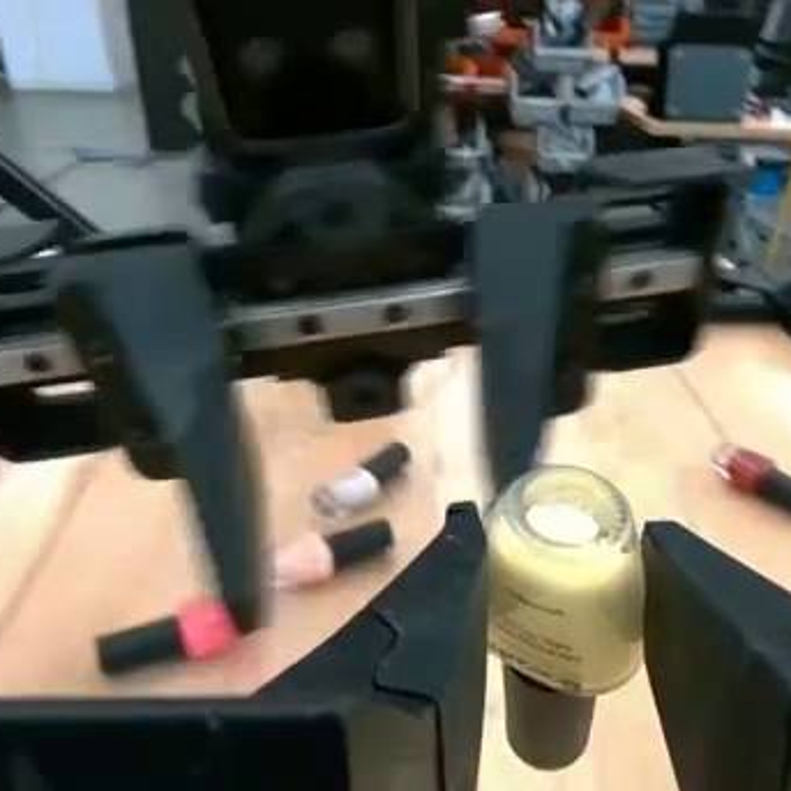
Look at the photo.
> How far are the pincers' tips from the pale yellow nail polish bottle near (554,554) in centimetres?
1.6 cm
